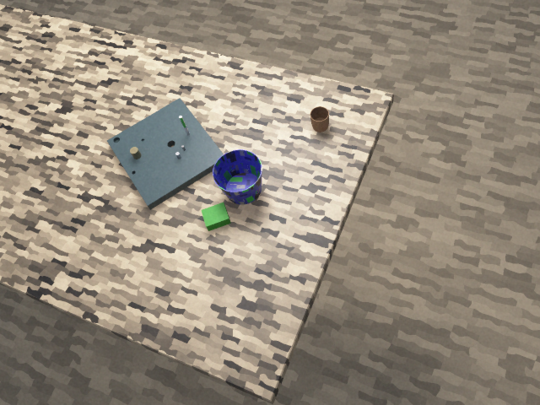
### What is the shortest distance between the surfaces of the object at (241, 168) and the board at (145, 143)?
1.4 inches

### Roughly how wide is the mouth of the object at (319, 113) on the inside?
1.4 inches

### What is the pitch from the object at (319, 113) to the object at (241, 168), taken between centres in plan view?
8.0 inches

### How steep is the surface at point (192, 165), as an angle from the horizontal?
0°

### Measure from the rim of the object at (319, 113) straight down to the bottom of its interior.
1.3 inches

